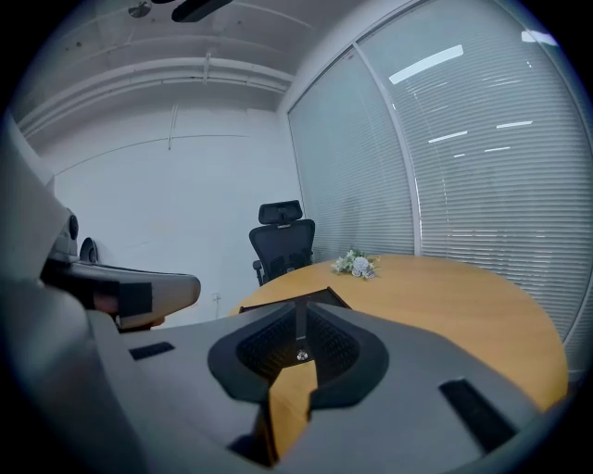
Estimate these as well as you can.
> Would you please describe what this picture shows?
A wide-angle view past a grey and black gripper shows a room with a light brown round table, a small bunch of pale flowers, a black office chair, a white wall and glass panels with blinds.
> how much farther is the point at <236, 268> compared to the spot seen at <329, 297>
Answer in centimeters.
106.2 cm
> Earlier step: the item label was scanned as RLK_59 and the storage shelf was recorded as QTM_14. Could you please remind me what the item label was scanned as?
It was RLK_59.
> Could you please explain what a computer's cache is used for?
A cache keeps recently or often used data close at hand so that it can be accessed more quickly.
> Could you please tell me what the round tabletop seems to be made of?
It seems to be made of wood, or a wood-look laminate.
